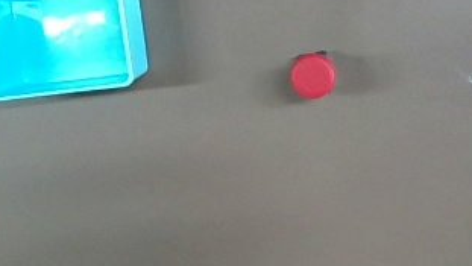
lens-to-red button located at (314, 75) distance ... 50.7 cm
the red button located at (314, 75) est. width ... 3.8 cm
